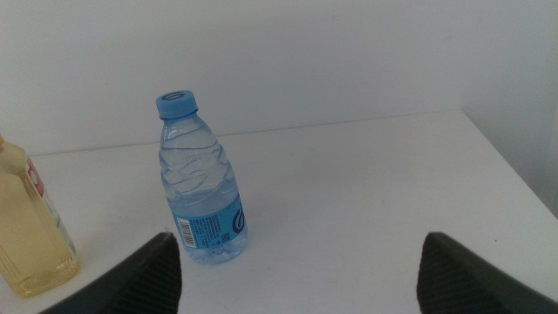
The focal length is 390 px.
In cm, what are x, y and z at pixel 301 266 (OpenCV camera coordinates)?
(2.1, 10.2, 36.9)

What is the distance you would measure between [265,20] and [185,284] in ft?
1.24

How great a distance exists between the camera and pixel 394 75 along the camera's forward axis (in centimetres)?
59.7

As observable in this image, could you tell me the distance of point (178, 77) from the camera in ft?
2.03

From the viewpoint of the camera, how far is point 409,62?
1.922 ft

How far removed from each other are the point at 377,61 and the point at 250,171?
251 mm

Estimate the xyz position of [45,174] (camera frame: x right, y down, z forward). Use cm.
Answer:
(-36.0, 2.6, 61.1)

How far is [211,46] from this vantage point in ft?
1.94

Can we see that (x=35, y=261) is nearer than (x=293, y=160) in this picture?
Yes

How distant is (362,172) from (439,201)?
104 mm

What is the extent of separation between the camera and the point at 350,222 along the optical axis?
41.7cm

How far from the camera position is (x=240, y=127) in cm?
65.9

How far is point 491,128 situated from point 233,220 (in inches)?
18.66

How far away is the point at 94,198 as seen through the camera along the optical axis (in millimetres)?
530

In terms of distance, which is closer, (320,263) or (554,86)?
(320,263)

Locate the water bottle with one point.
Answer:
(199, 183)

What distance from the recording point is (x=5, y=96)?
2.148 ft

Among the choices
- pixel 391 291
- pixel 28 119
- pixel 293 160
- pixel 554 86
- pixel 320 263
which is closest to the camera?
pixel 391 291
